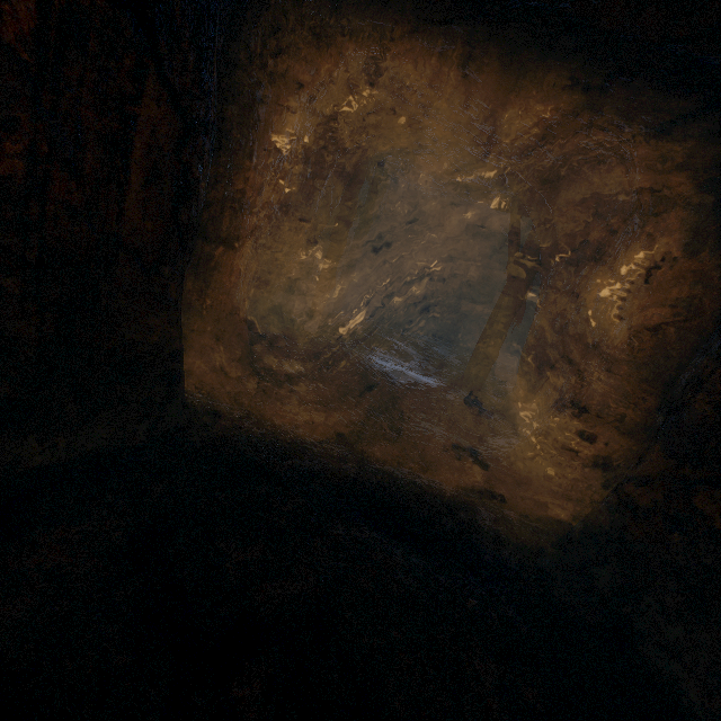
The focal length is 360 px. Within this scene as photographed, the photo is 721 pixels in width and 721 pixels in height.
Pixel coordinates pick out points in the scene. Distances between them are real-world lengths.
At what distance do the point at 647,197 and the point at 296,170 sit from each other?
4992 millimetres

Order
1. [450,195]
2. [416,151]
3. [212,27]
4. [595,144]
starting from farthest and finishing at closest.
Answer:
[450,195], [416,151], [595,144], [212,27]

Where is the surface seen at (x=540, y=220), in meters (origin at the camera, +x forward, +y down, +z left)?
(7.15, -2.78, -3.56)

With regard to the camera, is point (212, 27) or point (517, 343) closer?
point (212, 27)

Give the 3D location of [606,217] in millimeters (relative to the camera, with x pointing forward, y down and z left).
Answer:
(5703, -2255, -3894)

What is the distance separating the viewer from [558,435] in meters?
4.65

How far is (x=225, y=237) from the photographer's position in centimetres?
418

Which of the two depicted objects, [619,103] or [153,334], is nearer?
[153,334]

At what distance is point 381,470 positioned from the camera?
12.8ft

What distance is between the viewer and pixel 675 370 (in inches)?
146

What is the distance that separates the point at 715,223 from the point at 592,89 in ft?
6.28

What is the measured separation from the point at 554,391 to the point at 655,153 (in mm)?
3421

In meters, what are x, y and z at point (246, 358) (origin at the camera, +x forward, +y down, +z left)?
(5.09, -0.02, 1.61)

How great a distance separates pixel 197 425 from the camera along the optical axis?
3646 mm

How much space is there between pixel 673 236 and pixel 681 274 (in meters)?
0.58

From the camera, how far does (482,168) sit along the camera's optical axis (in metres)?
7.67

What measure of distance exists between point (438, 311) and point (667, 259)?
30.2 feet

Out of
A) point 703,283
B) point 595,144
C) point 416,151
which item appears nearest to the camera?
point 703,283

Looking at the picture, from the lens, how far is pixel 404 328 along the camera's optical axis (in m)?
13.0

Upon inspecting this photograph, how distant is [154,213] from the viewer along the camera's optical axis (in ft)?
9.50

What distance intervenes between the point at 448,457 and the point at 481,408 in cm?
306

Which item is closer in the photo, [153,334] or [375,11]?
[153,334]

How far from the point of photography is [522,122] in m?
4.99
